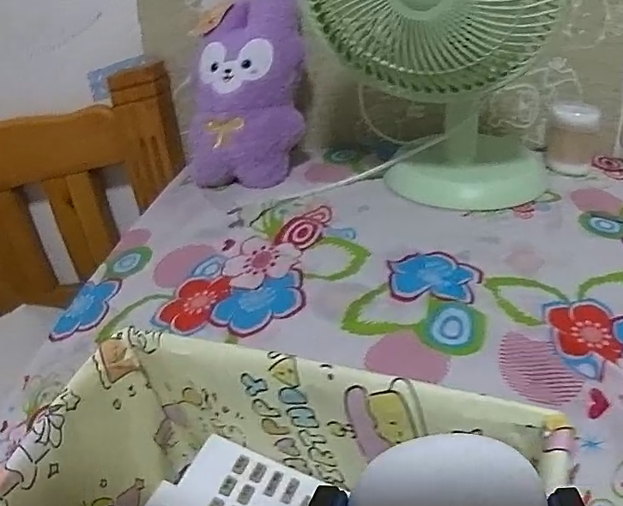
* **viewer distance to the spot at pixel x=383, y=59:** 0.413 m.
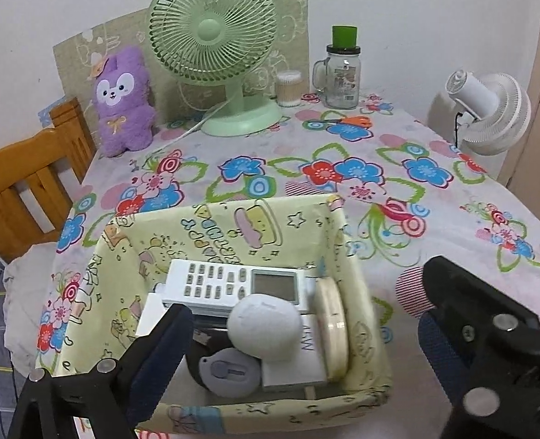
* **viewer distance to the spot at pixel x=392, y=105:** 0.586 m.
